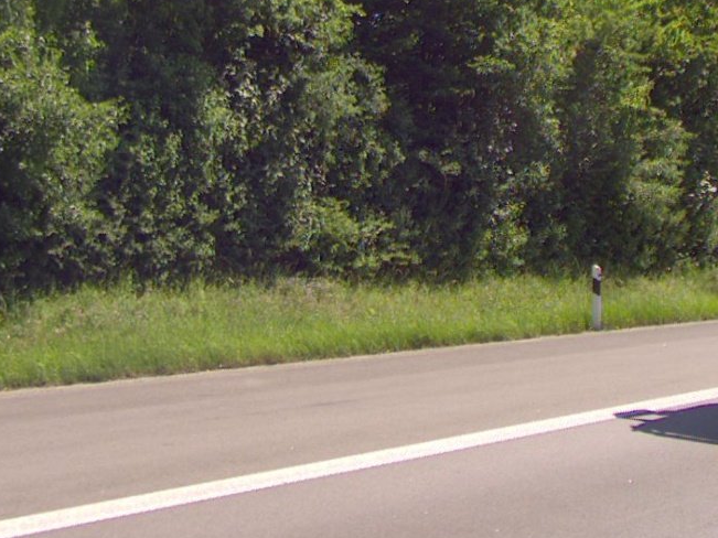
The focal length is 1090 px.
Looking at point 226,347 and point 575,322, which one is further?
point 575,322

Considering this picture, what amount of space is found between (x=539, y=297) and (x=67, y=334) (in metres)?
9.12

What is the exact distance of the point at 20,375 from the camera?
1073cm

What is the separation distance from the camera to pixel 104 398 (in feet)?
32.3

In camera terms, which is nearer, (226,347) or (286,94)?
(226,347)

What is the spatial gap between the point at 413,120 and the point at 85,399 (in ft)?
44.2

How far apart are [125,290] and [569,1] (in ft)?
48.6

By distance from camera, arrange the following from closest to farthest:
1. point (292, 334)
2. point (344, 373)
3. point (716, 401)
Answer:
point (716, 401), point (344, 373), point (292, 334)

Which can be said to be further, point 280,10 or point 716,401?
point 280,10

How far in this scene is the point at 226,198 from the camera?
56.6 ft

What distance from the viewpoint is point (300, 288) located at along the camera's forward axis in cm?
1772

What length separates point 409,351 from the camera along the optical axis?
14.5 metres

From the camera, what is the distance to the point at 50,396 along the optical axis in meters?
9.98

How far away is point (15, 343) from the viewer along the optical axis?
12284 mm

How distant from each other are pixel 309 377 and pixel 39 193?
17.2 feet

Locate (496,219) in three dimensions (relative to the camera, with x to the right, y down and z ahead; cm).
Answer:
(276, -97, 2280)

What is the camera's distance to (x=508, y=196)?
23.4 metres

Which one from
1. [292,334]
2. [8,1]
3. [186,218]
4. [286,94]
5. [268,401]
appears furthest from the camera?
[286,94]

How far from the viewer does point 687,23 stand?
28.4 meters

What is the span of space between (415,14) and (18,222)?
10443 mm

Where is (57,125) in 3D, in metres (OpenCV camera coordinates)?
(-3.93, -1.80, 13.89)

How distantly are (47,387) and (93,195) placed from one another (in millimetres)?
5316

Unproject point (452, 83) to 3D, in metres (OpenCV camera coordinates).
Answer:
(1.83, -3.59, 22.19)
